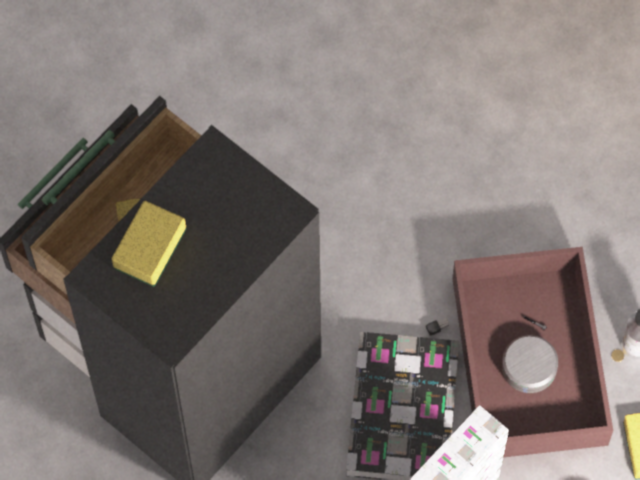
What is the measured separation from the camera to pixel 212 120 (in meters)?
4.065

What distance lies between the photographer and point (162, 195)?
3390 mm

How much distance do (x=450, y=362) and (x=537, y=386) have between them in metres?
0.138

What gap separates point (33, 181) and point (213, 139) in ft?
2.237

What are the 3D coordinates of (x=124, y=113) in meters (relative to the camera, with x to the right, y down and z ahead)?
(-0.277, -0.179, 3.572)

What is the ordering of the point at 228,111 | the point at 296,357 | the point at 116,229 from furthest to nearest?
the point at 228,111 → the point at 296,357 → the point at 116,229

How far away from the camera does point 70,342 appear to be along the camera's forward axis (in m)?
3.703

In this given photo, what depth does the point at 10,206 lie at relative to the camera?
13.155ft

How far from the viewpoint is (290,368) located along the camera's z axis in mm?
3797

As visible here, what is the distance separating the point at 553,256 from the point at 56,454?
822 millimetres

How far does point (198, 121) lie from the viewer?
4.065m

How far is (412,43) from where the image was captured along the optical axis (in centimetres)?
411.6

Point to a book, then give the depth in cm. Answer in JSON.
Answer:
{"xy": [400, 404], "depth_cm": 384.6}

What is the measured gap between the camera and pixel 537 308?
3936mm

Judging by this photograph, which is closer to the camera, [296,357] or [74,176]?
[74,176]

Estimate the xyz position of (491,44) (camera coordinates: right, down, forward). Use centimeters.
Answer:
(27.9, -31.9, 411.4)

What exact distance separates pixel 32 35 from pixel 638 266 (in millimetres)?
1052

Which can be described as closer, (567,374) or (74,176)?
(74,176)
